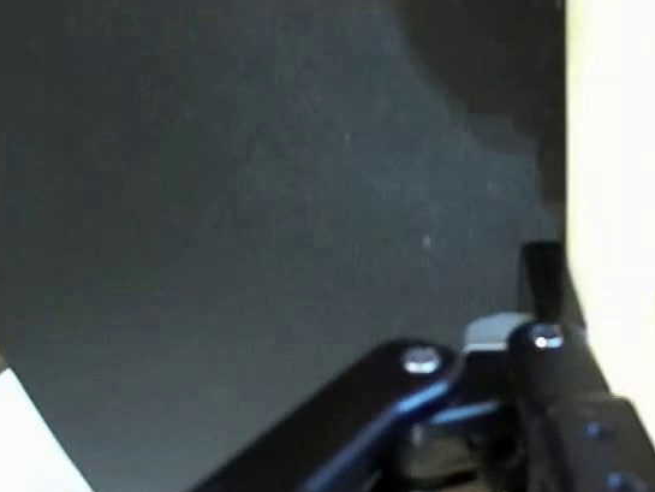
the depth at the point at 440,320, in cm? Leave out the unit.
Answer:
22.4
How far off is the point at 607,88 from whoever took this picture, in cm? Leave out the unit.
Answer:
13.9
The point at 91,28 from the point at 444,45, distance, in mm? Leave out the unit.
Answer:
78
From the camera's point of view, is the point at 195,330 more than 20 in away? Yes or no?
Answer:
no
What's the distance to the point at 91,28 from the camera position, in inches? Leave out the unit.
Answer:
8.0
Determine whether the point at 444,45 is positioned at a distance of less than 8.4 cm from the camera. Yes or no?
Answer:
no
